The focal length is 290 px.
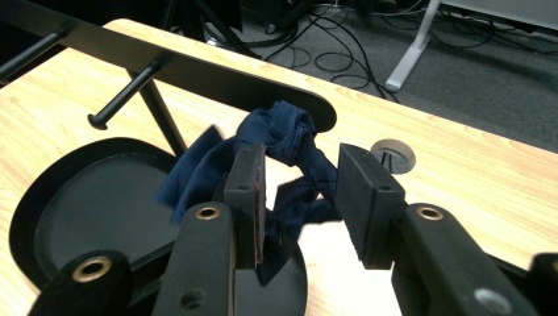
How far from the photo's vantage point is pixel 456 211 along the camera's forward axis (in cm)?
28.0

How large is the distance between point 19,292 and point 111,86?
0.279m

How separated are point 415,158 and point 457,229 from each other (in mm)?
281

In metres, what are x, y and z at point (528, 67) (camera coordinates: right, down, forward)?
(1.205, -0.434, 1.370)

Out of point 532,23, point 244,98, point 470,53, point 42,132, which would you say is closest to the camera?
point 244,98

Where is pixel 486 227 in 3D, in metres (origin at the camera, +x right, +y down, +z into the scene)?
(0.197, 0.066, 0.270)

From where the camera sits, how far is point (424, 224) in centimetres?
6.4

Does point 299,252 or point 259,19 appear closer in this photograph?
point 299,252

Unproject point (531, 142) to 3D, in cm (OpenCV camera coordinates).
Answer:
(98.9, -5.8, 111.2)

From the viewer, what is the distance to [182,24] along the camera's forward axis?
132.9 cm

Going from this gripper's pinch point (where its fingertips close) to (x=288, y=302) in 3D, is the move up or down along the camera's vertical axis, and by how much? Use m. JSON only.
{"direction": "down", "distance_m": 0.114}

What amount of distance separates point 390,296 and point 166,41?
19.23 inches

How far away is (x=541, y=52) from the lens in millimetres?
1436

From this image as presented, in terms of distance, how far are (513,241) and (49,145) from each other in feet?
1.713

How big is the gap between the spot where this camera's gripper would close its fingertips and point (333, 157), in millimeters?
219

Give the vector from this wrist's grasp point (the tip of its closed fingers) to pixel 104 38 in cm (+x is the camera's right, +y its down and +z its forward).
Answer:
(-9.8, -6.8, 3.4)

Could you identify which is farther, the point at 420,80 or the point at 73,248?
the point at 420,80

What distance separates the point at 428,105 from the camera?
4.098ft

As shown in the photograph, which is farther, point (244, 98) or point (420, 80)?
point (420, 80)

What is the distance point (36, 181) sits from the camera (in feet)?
0.945

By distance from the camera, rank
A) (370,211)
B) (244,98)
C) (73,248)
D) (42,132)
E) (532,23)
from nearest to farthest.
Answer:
(370,211) → (244,98) → (73,248) → (42,132) → (532,23)

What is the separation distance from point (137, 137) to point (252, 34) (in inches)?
55.34

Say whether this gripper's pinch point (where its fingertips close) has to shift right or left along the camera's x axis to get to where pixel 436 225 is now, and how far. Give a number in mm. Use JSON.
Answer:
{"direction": "right", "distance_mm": 26}

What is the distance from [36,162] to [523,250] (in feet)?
1.725

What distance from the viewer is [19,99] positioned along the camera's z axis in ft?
1.349

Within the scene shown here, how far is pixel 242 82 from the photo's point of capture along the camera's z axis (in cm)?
12.4

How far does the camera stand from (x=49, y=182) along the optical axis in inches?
11.84
